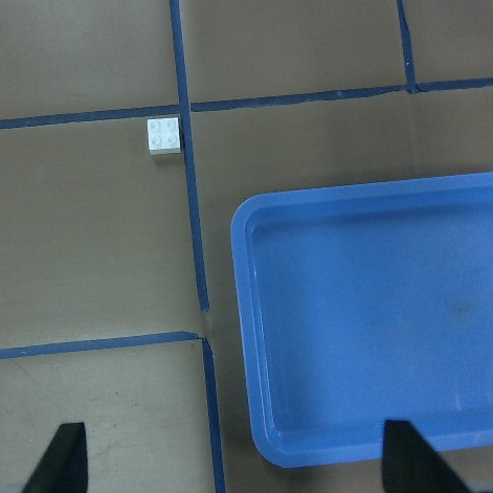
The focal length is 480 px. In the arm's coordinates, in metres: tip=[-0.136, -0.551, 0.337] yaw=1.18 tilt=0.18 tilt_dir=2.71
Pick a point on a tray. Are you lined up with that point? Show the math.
Tray: at (383, 293)
Where the gripper would land: (209, 333)
Gap right in the picture ≈ 0.183 m
Gap up in the picture ≈ 0.040 m
Picture right, in the arm's axes = (cos(yaw), sin(yaw)) = (cos(1.18), sin(1.18)) = (0.381, 0.925)
Picture up, in the arm's axes = (-sin(yaw), cos(yaw)) = (-0.925, 0.381)
Move = gap right × picture right + gap up × picture up = 0.183 × (0.381, 0.925) + 0.040 × (-0.925, 0.381) = (0.033, 0.185) m
Target = tip + move = (-0.136, -0.551) + (0.033, 0.185) = (-0.103, -0.366) m
Length of the move = √(0.033² + 0.185²) = 0.188 m
Lined up (within 0.02 m)? 0.188 ≥ 0.02, so no
